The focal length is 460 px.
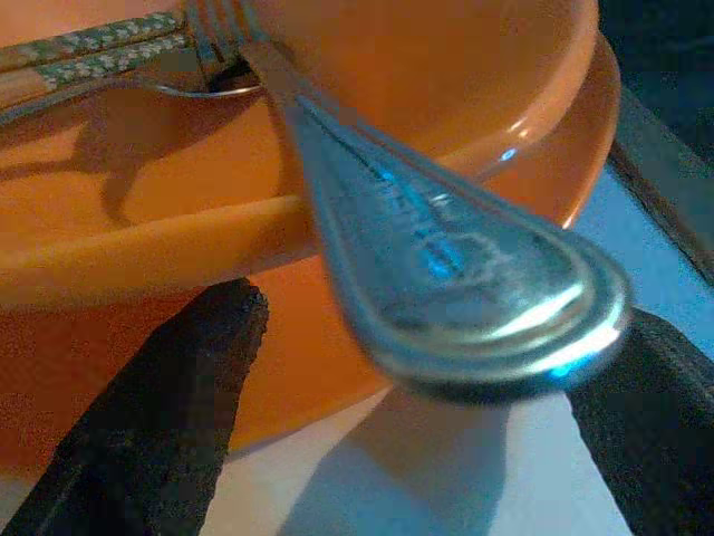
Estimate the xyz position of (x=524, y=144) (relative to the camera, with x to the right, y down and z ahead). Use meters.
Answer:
(0.025, -0.019, 0.069)

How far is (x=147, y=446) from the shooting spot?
6.2cm

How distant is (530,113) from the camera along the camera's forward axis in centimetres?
6.7

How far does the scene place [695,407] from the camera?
6.6cm

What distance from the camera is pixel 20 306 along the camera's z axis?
0.061 meters

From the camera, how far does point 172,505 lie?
0.065m

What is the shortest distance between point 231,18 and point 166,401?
0.375 feet

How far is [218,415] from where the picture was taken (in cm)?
7.7

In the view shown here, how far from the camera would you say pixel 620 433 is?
0.075 meters

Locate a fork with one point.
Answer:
(446, 268)

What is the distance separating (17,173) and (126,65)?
0.133 feet

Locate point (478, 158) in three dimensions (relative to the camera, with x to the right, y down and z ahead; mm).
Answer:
(17, -16, 67)

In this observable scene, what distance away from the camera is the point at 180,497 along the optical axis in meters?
0.067

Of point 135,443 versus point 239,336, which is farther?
point 239,336

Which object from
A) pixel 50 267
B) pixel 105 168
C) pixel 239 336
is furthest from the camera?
pixel 105 168

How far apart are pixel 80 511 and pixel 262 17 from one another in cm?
12.9

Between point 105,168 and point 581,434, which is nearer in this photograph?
point 581,434
